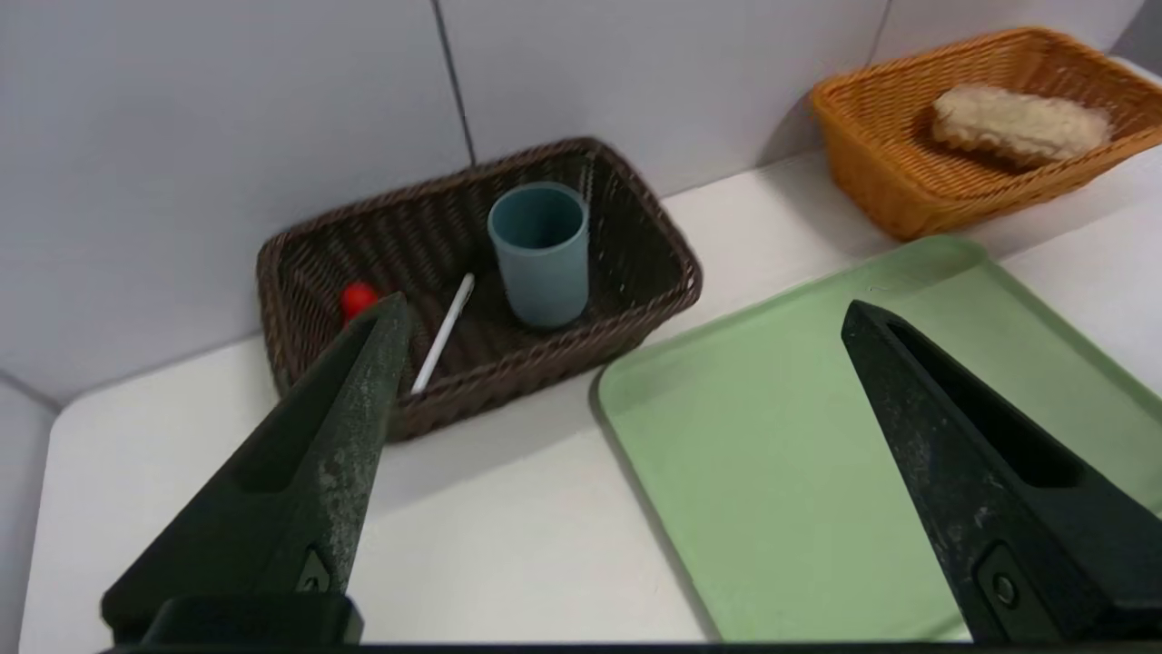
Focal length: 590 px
### Please estimate the real-world length of the blue-grey cup, taking its longest visible dimension. Report lengths in centimeters. Answer in a sentence.
The actual length of the blue-grey cup is close to 11.5 cm.

### Before I do anything, I need to know how wide the blue-grey cup is. Report lengths in centimeters. Answer in a sentence.
Side to side, the width of the blue-grey cup is about 6.6 cm.

